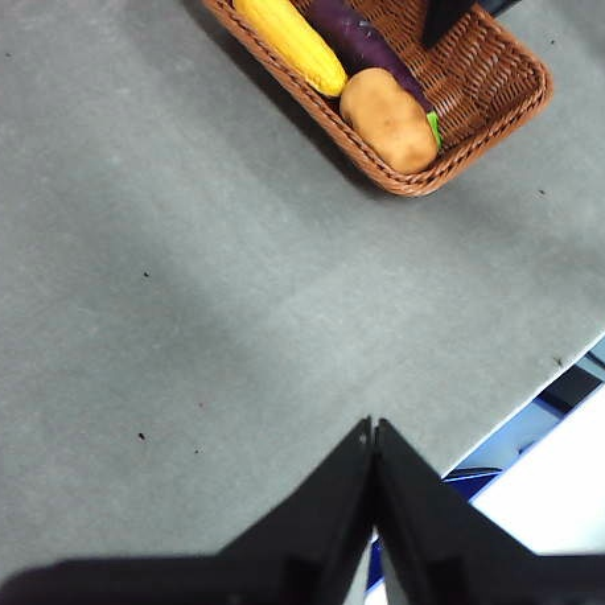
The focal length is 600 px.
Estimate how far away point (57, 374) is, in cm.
41.6
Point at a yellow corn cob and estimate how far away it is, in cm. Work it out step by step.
Location: (276, 20)
Edges: (280, 54), (308, 25)
Apparent span = sqrt((308 - 280)^2 + (54 - 25)^2) = 40 px
Physical span ≈ 3.4 cm
Distance from the camera = focal length * physical span / apparent span = 600 * 3.4 / 40 = 51.0 cm
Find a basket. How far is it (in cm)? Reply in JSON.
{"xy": [485, 85], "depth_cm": 53.8}
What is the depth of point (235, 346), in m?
0.443
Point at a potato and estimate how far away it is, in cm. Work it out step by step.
Location: (377, 106)
Edges: (351, 79), (431, 162)
Apparent span = sqrt((431 - 351)^2 + (162 - 79)^2) = 115 px
Physical span ≈ 9.4 cm
Distance from the camera = focal length * physical span / apparent span = 600 * 9.4 / 115 = 49.0 cm
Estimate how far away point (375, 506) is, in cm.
11.6
